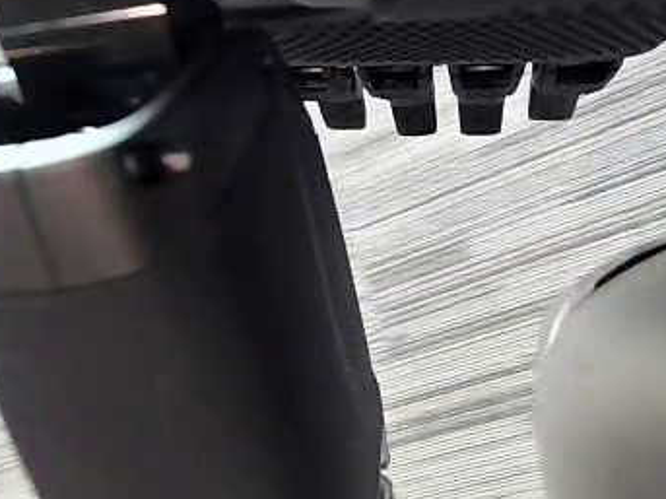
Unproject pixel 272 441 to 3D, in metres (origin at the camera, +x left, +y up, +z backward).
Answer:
(0.006, -0.020, -0.065)

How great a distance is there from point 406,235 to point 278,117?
0.640 m

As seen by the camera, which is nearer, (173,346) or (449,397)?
(173,346)

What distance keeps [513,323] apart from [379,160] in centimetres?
25.3

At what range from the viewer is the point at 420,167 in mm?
696

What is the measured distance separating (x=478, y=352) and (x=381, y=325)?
0.121 metres

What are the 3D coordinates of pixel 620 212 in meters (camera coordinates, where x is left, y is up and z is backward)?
(-0.301, 0.038, -0.586)

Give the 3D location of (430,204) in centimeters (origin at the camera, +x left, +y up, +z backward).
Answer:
(-11.5, 5.3, -68.8)

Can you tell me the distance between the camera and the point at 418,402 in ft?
2.224

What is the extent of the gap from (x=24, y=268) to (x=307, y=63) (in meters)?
0.046

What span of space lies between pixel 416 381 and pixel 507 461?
0.129 m

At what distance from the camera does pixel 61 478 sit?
6.0cm

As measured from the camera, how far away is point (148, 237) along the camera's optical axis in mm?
52

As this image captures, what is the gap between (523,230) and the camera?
0.634m

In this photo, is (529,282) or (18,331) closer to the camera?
(18,331)

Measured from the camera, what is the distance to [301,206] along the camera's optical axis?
6.8 centimetres

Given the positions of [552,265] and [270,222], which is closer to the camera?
[270,222]

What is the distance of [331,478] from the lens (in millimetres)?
75

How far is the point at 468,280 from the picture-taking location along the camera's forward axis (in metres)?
0.659

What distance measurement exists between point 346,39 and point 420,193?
62.9 cm

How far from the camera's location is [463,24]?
0.070 metres
